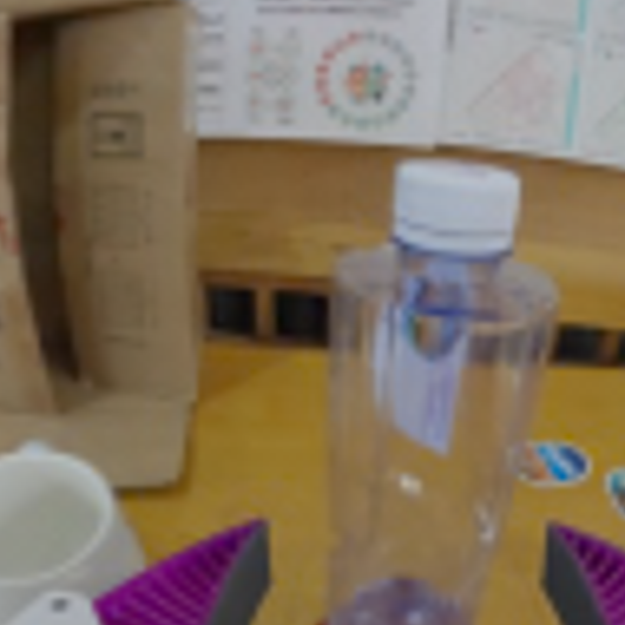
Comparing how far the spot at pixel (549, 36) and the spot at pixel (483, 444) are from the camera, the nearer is the spot at pixel (483, 444).
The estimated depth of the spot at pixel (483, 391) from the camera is 126 mm.
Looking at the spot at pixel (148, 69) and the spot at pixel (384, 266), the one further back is the spot at pixel (148, 69).
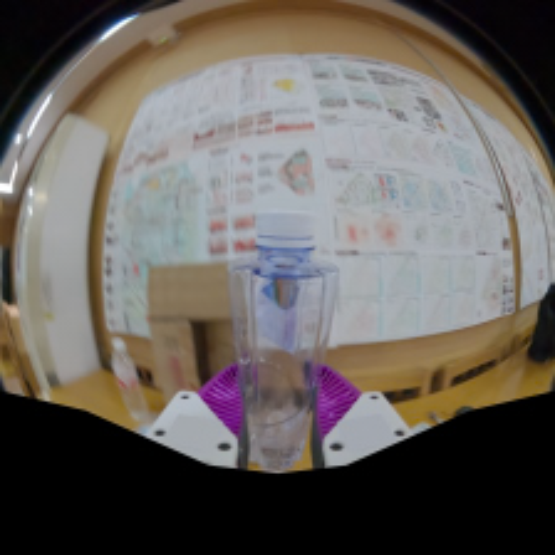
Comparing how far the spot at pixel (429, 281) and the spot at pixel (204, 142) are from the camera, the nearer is the spot at pixel (429, 281).
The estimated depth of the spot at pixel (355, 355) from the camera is 547 mm.
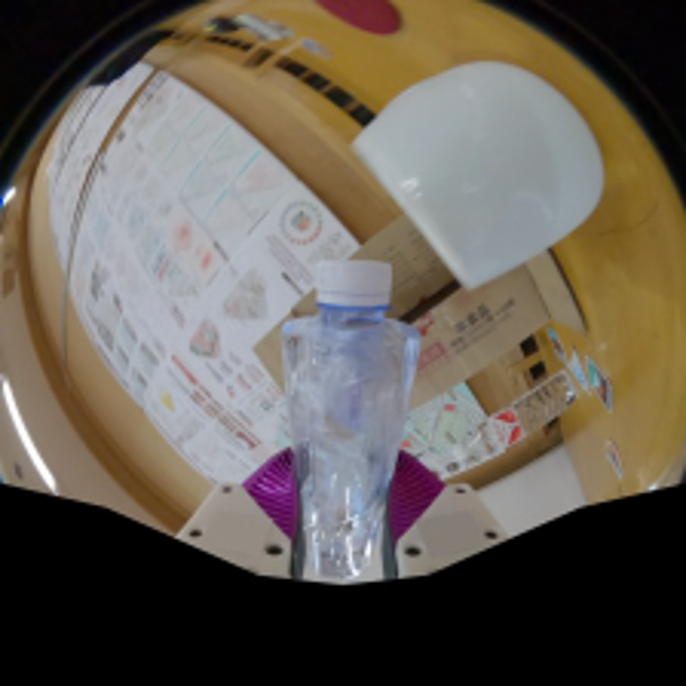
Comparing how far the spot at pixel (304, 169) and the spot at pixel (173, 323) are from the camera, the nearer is the spot at pixel (304, 169).
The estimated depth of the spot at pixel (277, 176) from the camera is 443 mm.
